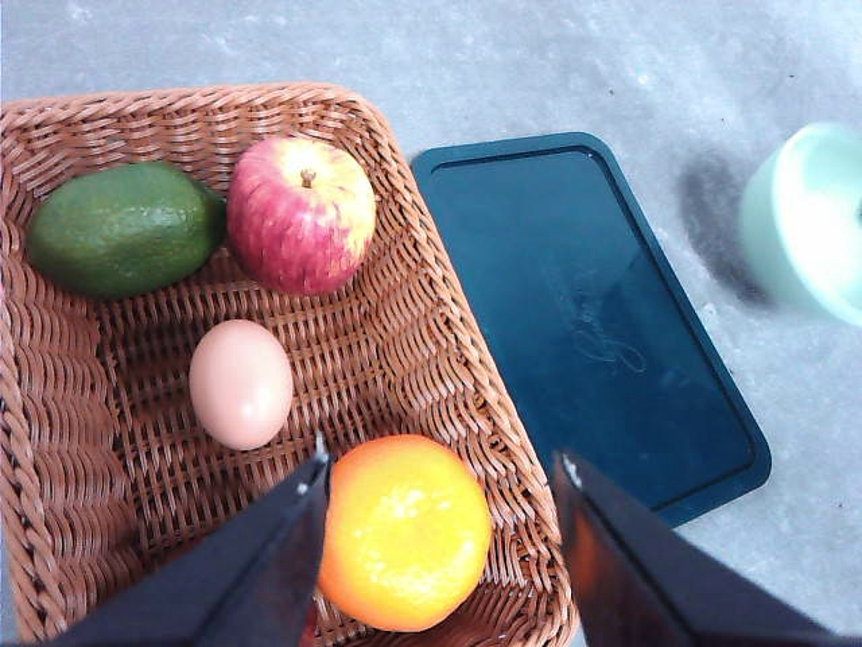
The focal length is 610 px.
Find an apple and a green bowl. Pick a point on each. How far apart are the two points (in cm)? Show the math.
Apple: at (301, 196), depth ≈ 27.6 cm
Green bowl: at (803, 276), depth ≈ 41.0 cm
Offset in the image plane ≈ 30.4 cm
Depth offset = 41.0 − 27.6 = 13.4 cm
Straight-line distance = √(offset in the image plane² + depth offset²) = √(30.4² + 13.4²) = 33.2 cm
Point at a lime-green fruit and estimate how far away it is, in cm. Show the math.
Position in the image: (124, 229)
Edge pixels: (109, 168), (143, 292)
Apparent size = √((143 − 109)² + (292 − 168)²) = 129 px
Actual size ≈ 5.6 cm
Distance = focal length × actual size ÷ apparent size = 610 × 5.6 ÷ 129 = 26.5 cm
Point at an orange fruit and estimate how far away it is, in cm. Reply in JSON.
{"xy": [408, 518], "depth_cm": 24.3}
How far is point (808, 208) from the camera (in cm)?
49.7
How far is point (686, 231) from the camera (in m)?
0.461
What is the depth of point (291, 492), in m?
0.106
